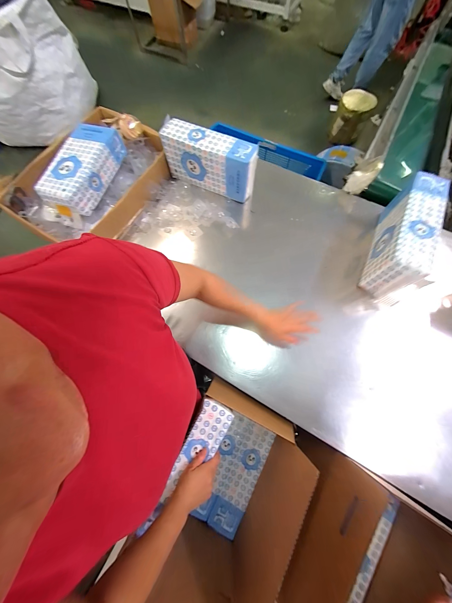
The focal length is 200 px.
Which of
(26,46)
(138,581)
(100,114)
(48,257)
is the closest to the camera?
(48,257)

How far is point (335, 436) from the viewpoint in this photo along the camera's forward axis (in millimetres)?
521

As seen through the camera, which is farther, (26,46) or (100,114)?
(26,46)

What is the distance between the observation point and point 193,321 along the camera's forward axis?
0.635m

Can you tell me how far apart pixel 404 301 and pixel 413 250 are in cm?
26.8

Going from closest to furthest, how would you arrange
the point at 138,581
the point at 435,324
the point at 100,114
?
the point at 138,581
the point at 435,324
the point at 100,114

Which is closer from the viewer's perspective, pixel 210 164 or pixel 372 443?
pixel 372 443

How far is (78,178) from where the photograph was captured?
65.8 centimetres

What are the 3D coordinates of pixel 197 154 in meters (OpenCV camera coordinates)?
(-0.094, -0.479, 0.666)

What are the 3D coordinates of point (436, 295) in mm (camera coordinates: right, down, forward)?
(693, -21, 673)

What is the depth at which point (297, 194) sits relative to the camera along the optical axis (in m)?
0.734

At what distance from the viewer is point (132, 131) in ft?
2.502

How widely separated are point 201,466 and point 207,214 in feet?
2.486

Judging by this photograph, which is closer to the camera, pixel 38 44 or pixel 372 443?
pixel 372 443

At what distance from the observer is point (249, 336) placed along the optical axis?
24.61 inches

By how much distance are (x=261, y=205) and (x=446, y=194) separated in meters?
0.514

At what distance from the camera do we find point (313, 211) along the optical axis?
867 millimetres

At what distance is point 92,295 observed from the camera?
197 mm

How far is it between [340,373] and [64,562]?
0.606 meters

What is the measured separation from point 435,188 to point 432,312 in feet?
1.260

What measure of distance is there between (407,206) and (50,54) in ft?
8.835

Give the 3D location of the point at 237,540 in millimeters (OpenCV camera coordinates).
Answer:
(32, 671, 576)

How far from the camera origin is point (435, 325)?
0.668 m
